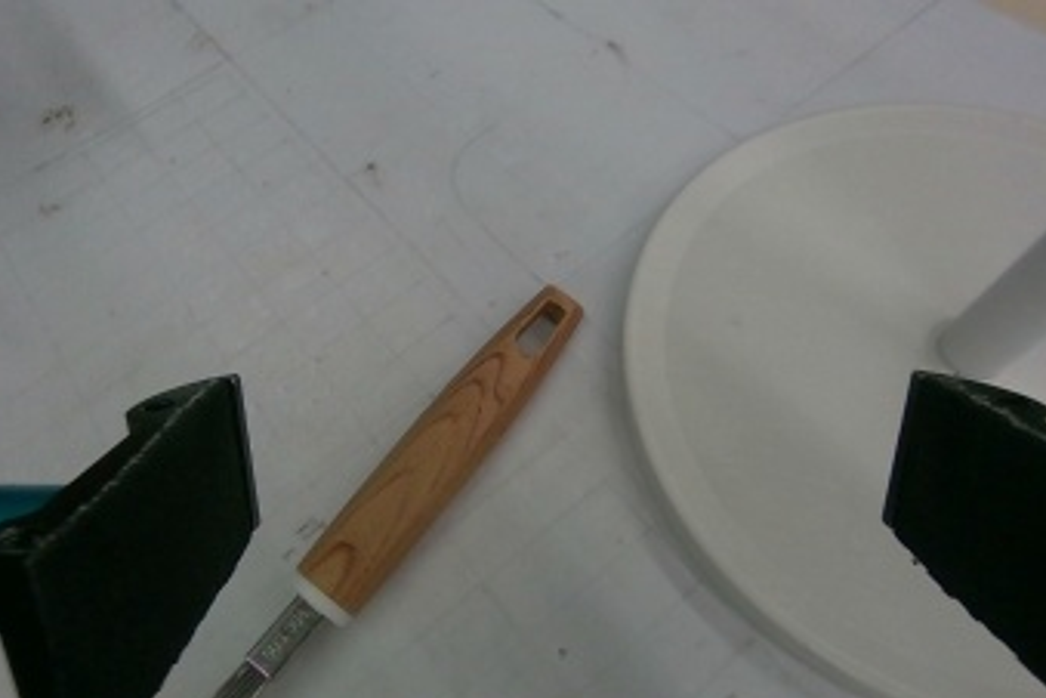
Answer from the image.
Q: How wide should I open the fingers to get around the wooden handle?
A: The wooden handle is approximately 22mm in width.
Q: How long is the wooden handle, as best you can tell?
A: At full length, the wooden handle measures close to 116mm.
